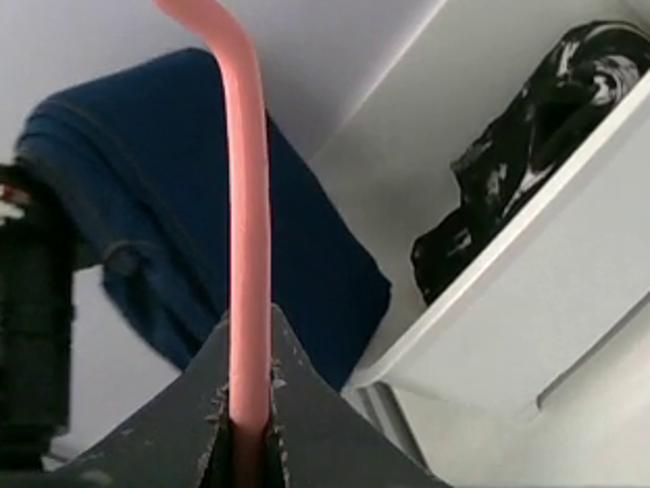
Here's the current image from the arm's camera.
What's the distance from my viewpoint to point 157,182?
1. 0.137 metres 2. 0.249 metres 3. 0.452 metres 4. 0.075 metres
3
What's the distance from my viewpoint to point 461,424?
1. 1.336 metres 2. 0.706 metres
2
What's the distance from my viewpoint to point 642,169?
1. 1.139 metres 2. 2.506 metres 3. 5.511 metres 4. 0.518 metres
4
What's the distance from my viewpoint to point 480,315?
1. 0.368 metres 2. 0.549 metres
2
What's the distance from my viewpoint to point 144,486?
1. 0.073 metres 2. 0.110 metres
1
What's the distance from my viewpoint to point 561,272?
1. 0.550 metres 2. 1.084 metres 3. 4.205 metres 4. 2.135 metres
1
